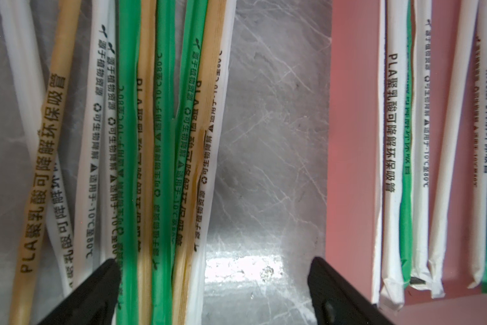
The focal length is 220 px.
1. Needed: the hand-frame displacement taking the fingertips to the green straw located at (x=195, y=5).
Your fingertips get to the green straw located at (x=195, y=5) if you move the hand 13 mm to the left, 100 mm up and 88 mm forward.
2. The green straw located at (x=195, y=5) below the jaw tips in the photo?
No.
